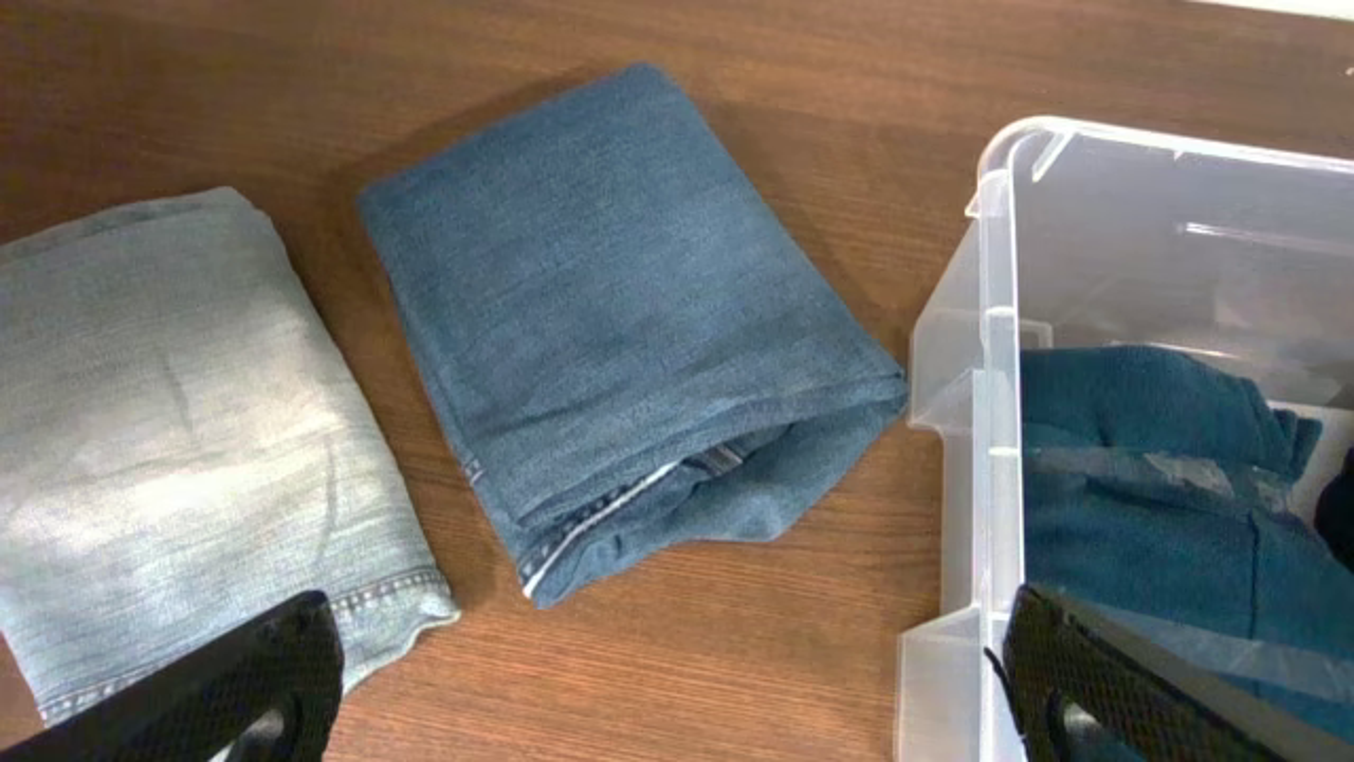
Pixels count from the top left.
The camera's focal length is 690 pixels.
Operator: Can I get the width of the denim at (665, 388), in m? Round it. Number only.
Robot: 0.20
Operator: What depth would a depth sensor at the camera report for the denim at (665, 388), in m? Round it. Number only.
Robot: 0.31
